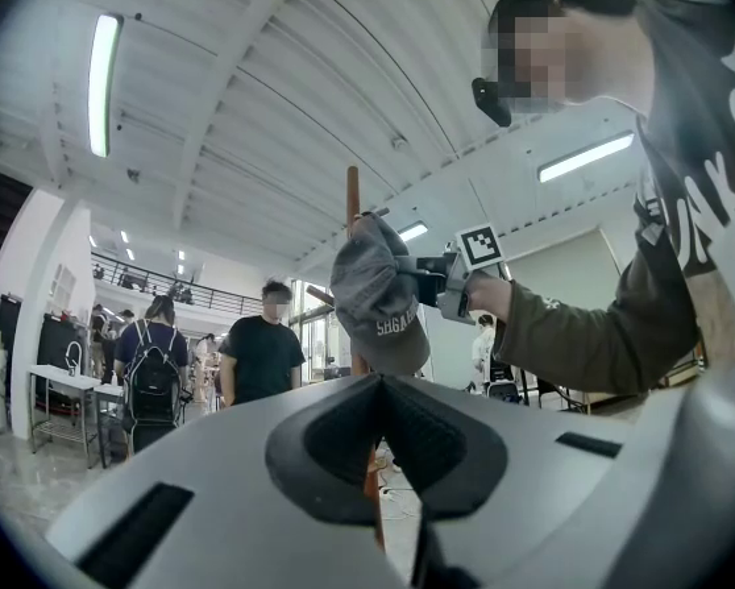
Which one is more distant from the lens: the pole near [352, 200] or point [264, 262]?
point [264, 262]
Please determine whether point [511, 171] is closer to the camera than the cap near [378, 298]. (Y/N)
N
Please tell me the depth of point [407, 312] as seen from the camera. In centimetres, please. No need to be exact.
roughly 29 centimetres
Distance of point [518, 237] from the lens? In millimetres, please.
roughly 2740 millimetres
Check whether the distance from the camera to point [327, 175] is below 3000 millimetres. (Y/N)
Y
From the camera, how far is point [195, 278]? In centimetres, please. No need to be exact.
roughly 556 centimetres
